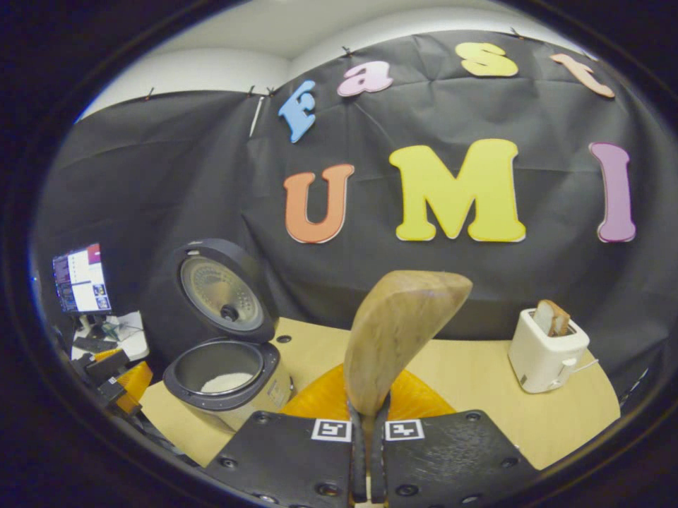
Depth of the wooden spoon @ (397, 339) from the viewer?
7.6 cm or so.

Depth-wise, which is further back, the cooker @ (224, 377) or the spot at pixel (253, 391)?
The cooker @ (224, 377) is the more distant one.

What is the distance between the camera and the table @ (479, 381)?
About 37.8 cm.

What's the depth to the white toaster @ (546, 349)?
It's roughly 24.7 cm from the lens.

So how far is the wooden spoon @ (397, 339) from the spot at pixel (325, 169)?
About 86.6 cm apart.

Camera distance of the spot at pixel (531, 362)?
Its depth is about 28.7 cm.

In this photo, does the spot at pixel (427, 255) lie less than 80 cm from the point the shot was taken from? Answer yes or no.
Yes

